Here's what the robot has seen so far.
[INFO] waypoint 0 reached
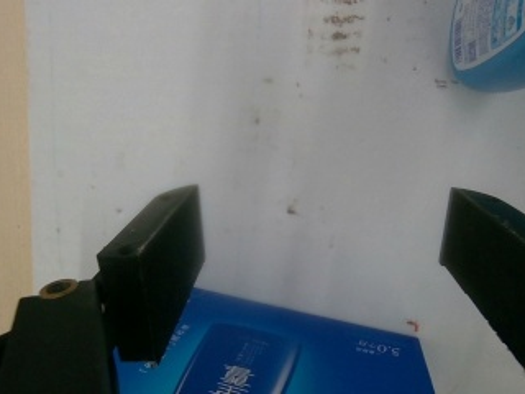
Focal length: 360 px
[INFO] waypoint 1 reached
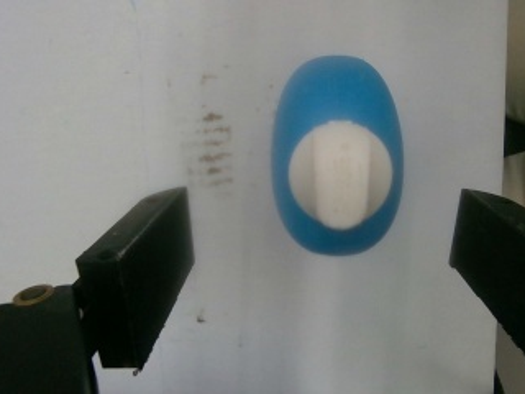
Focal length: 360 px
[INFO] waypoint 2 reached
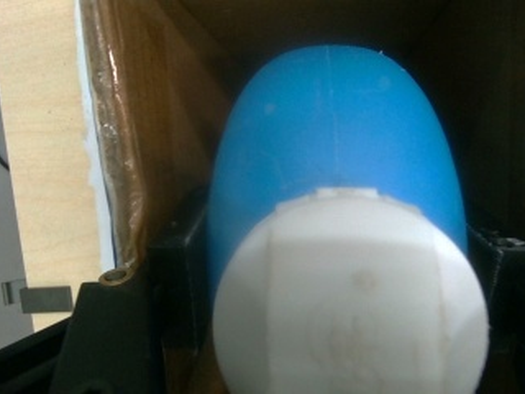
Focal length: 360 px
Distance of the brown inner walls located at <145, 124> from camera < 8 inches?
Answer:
yes
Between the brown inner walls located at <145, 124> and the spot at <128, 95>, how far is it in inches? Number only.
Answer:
0.3
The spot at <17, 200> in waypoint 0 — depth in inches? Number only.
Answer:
14.8
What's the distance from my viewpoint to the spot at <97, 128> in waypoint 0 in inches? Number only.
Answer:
12.4
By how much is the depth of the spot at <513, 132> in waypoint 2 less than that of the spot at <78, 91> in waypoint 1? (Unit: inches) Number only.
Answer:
9.2
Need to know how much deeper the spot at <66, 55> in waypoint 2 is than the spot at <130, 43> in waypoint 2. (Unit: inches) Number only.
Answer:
7.3
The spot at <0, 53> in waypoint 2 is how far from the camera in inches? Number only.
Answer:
11.1
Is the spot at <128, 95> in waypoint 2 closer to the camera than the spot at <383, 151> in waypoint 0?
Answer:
yes
